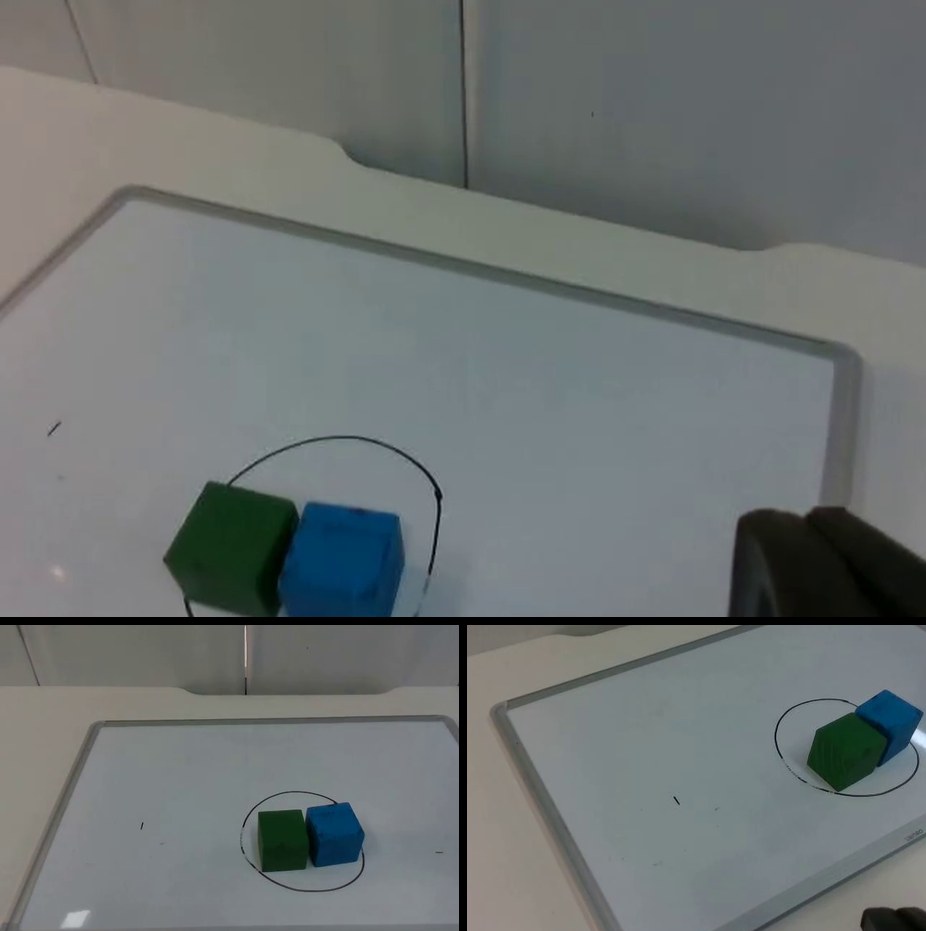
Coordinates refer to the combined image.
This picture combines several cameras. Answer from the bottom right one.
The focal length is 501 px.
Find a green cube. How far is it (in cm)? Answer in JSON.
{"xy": [847, 751], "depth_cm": 47.8}
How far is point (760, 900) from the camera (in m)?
0.43
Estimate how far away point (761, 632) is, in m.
0.71
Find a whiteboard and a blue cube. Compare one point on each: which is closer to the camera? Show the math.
Whiteboard: pixel (678, 732), depth ≈ 57.0 cm
Blue cube: pixel (891, 721), depth ≈ 50.3 cm
Compare the depths: 50.3 < 57.0
Closer to the camera: blue cube
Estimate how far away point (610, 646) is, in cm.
69.2
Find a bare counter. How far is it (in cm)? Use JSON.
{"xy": [482, 847], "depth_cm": 46.8}
